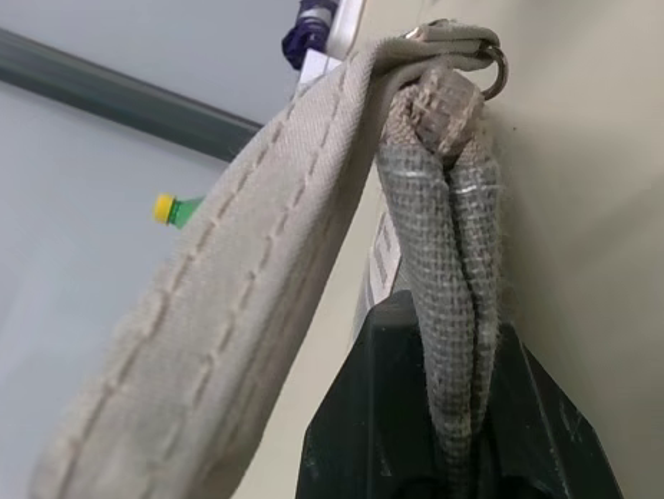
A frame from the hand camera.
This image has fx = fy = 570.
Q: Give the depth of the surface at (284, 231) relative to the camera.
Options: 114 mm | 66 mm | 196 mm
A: 66 mm
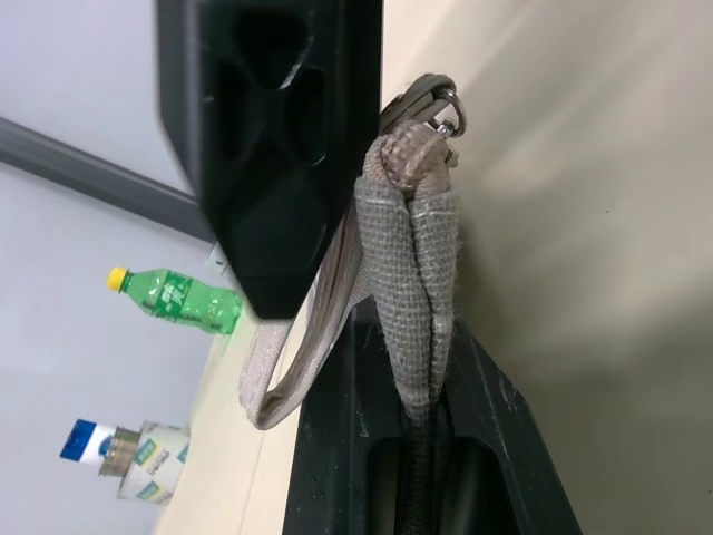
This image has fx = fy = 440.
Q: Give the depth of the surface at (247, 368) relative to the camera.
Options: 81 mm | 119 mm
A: 81 mm
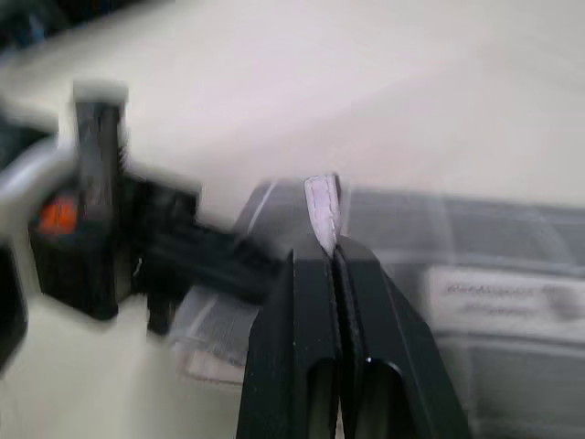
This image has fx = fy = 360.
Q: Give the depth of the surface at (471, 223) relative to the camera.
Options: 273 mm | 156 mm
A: 156 mm
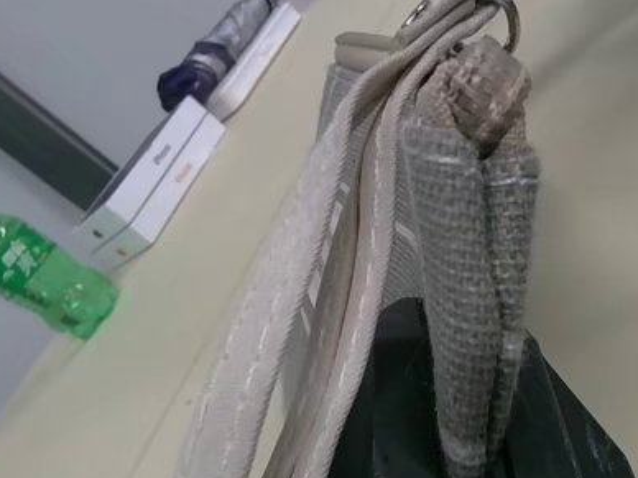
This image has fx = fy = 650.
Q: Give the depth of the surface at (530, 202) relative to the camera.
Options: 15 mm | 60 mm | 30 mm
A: 60 mm
